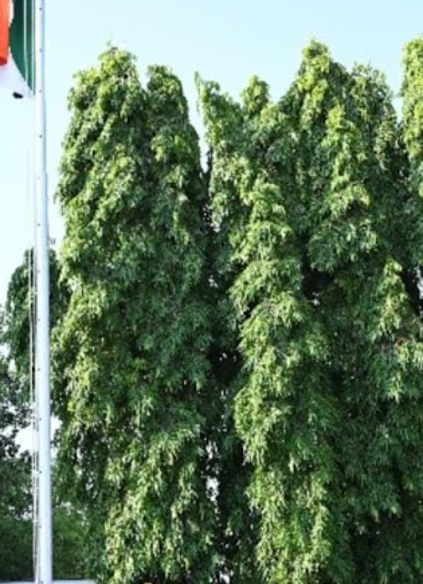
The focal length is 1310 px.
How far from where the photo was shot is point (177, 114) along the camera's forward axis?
18687mm

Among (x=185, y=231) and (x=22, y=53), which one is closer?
(x=22, y=53)

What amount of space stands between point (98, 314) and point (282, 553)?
399 centimetres

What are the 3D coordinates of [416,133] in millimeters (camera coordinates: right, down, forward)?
(2788, -2153, 17929)

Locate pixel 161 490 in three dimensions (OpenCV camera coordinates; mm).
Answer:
(-642, 2568, 16876)

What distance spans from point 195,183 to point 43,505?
9012mm

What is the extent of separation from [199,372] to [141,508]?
1955 mm

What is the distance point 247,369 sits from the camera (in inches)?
677

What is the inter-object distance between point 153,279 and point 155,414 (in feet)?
6.06

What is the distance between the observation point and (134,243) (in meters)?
17.7

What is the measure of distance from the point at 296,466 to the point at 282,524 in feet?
2.40

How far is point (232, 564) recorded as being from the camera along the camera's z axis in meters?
17.1

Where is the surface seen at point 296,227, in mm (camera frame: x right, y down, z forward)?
(1149, -877, 17883)

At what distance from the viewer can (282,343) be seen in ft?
55.2

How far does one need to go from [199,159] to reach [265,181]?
1.30 m

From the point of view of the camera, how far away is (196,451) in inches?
673

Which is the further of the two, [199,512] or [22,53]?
[199,512]

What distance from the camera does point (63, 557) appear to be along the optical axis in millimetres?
27138

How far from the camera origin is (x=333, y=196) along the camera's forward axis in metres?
17.5

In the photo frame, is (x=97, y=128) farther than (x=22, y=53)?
Yes

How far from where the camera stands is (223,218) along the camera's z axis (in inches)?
715
